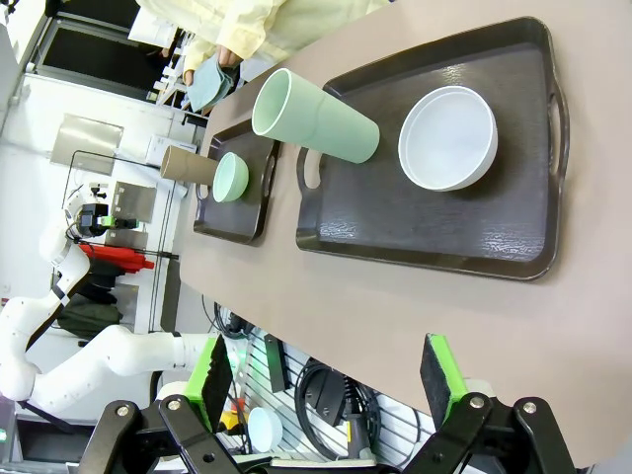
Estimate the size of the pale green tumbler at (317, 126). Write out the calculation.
Actual size ≈ 17.4 cm
Edges: (258, 93), (370, 157)
Size in pixels = √((370 − 258)² + (157 − 93)²) = 129 px
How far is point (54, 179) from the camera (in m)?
3.012
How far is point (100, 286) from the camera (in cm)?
347.2
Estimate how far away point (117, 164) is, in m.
3.416
